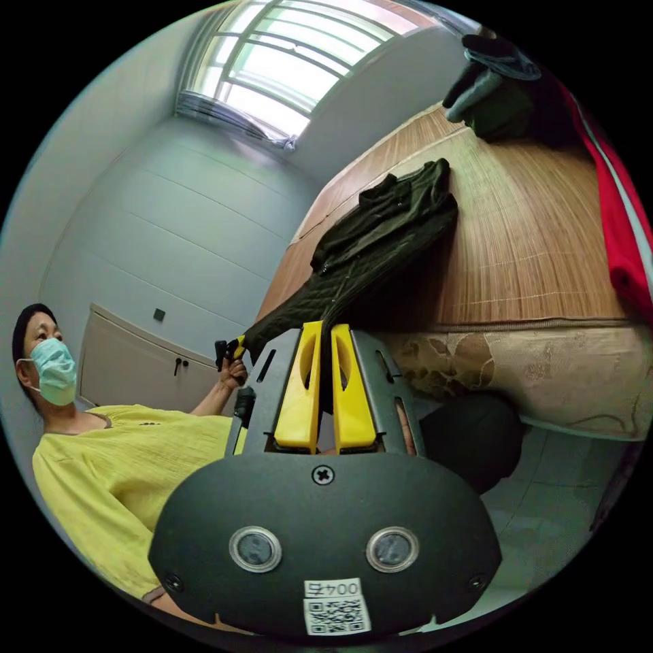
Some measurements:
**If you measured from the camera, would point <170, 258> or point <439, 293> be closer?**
Point <439, 293>.

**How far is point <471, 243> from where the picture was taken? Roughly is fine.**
0.3 m.

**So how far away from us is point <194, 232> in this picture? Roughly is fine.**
1.7 m.

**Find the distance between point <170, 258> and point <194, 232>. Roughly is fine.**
0.4 m.

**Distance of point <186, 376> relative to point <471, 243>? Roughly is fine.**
2.5 m.

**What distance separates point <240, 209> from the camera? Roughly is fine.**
1.9 m.

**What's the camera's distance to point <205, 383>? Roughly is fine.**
1.8 m.

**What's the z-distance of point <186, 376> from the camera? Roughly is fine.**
1.7 m.

